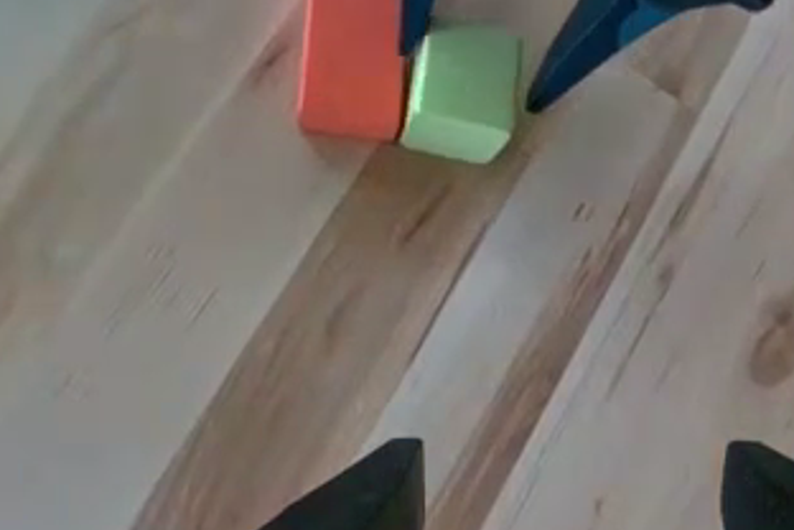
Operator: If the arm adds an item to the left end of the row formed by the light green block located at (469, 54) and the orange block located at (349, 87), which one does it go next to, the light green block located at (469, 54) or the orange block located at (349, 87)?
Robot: The orange block.
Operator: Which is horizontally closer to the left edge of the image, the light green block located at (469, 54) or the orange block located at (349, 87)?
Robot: The orange block.
